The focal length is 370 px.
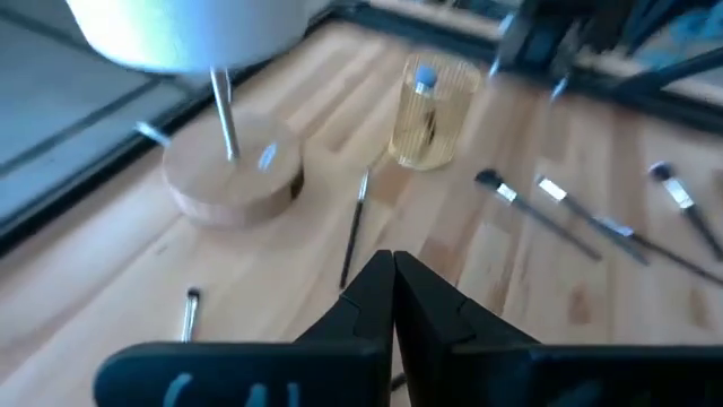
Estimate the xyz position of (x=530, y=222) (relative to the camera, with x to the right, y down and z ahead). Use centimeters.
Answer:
(18.3, 1.7, 40.0)

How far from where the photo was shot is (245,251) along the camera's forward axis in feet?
1.124

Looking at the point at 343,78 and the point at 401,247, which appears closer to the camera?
the point at 401,247

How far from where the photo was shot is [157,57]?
0.715 feet

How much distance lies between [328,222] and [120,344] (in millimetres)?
200

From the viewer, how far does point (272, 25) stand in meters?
0.232

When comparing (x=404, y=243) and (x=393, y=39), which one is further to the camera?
(x=393, y=39)

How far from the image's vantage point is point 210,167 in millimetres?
358

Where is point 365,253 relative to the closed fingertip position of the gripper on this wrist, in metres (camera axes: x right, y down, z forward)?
(-0.009, 0.026, 0.244)

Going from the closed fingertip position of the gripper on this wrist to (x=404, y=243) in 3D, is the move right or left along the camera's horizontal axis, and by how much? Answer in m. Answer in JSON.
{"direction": "right", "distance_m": 0.031}

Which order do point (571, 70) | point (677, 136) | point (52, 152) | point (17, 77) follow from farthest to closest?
point (17, 77), point (52, 152), point (571, 70), point (677, 136)

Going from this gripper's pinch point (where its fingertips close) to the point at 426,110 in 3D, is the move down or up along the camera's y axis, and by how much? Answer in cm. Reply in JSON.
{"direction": "up", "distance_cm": 12.1}

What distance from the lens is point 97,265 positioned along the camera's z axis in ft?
1.050

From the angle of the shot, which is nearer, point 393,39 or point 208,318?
point 208,318

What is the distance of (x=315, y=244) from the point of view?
355 mm

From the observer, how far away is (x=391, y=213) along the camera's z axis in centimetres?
39.0

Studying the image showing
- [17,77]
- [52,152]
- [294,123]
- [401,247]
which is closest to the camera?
[401,247]

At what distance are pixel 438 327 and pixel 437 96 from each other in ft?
1.105

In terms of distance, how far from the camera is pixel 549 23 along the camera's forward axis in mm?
556

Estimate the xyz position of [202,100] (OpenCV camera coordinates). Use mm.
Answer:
(-204, -135, 460)

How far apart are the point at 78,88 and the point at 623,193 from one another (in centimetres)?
252.6

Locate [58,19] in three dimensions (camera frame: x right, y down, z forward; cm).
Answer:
(-208.0, -127.3, 246.4)

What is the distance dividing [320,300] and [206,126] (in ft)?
0.756

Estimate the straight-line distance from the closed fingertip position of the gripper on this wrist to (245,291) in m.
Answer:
0.242

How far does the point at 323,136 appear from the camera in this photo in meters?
0.460

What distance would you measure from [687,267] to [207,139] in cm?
52.1

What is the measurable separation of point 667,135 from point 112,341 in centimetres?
73.1
